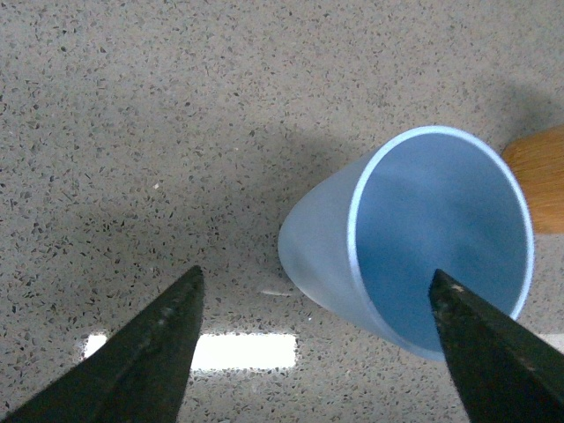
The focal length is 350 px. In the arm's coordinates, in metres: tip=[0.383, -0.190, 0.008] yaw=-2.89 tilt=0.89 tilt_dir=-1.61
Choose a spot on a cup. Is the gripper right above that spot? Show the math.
Cup: pixel (429, 202)
Where the gripper would land: (232, 308)
Offset right in the picture ≈ 0.068 m
Offset up in the picture ≈ 0.044 m
Picture right, in the arm's axes = (cos(yaw), sin(yaw)) = (cos(-2.89), sin(-2.89)) = (-0.969, -0.249)
Picture up, in the arm's axes = (-sin(yaw), cos(yaw)) = (0.249, -0.969)
Move = offset right × picture right + offset up × picture up = 0.068 × (-0.969, -0.249) + 0.044 × (0.249, -0.969) = (-0.055, -0.060) m
Target = tip + move = (0.383, -0.190) + (-0.055, -0.060) = (0.328, -0.250) m
Length of the move = √((-0.055)² + (-0.060)²) = 0.081 m
Lined up (within 0.02 m)? 0.081 ≥ 0.02, so no
